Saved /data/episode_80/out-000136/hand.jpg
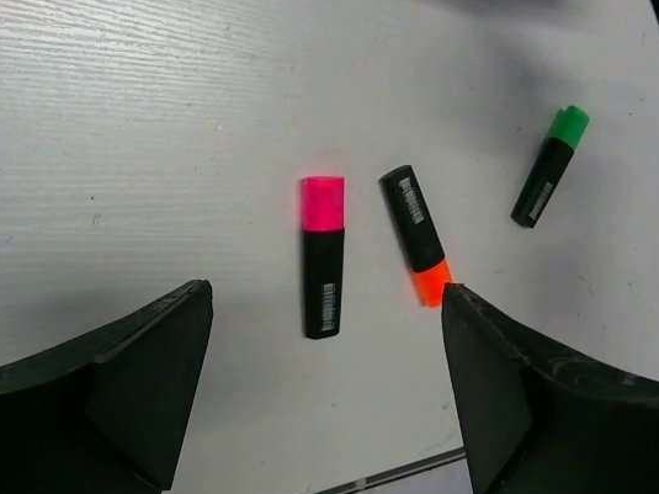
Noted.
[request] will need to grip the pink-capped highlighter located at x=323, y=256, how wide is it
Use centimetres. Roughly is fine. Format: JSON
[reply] {"estimate_cm": 3}
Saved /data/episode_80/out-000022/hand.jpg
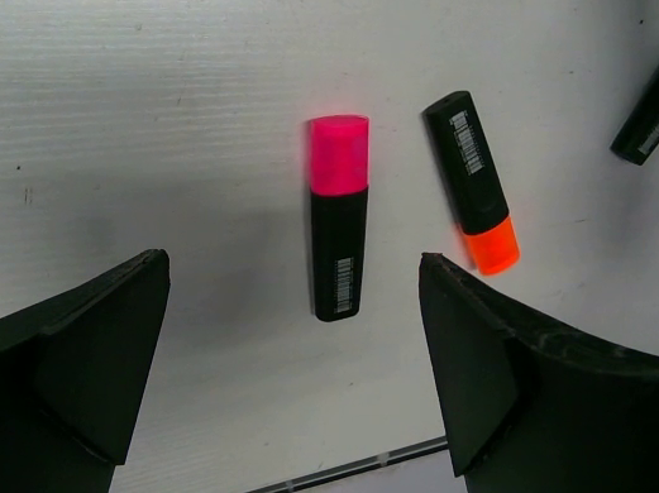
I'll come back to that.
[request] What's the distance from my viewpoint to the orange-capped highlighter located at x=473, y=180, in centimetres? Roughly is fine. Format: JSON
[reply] {"estimate_cm": 25}
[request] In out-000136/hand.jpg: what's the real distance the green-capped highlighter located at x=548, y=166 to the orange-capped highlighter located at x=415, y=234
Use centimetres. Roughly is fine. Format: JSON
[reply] {"estimate_cm": 14}
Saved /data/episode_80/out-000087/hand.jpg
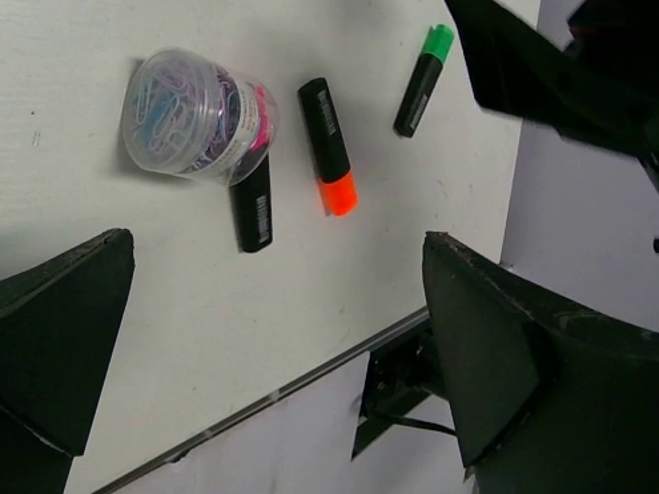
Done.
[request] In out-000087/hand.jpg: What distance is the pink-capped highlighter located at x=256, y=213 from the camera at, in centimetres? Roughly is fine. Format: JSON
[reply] {"estimate_cm": 33}
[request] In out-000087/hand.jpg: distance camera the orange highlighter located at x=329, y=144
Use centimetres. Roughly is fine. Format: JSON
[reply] {"estimate_cm": 37}
